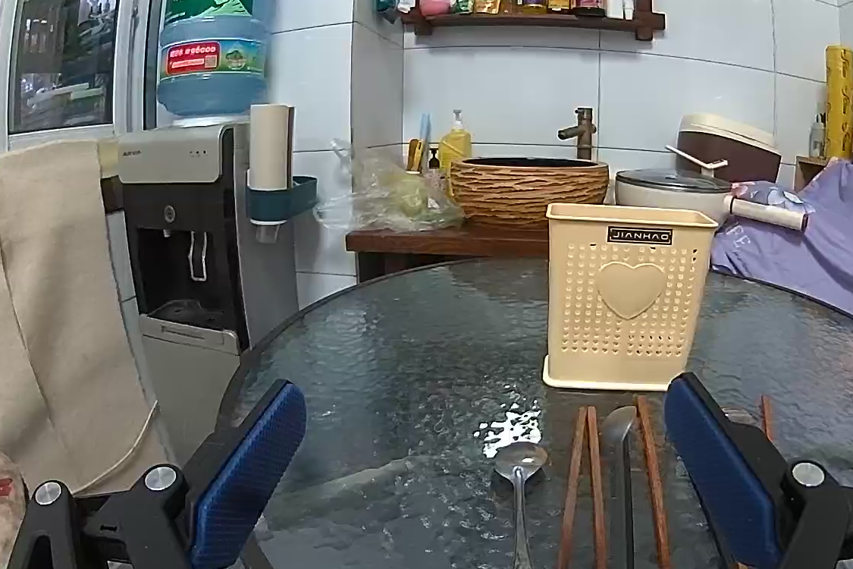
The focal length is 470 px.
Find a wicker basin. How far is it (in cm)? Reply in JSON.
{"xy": [493, 191], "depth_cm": 100.0}
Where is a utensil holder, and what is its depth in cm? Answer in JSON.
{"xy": [628, 269], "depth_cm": 36.8}
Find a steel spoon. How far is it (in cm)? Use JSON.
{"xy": [519, 461], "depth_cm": 30.1}
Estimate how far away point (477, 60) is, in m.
1.331
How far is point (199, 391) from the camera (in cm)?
88.9
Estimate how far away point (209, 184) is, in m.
0.771
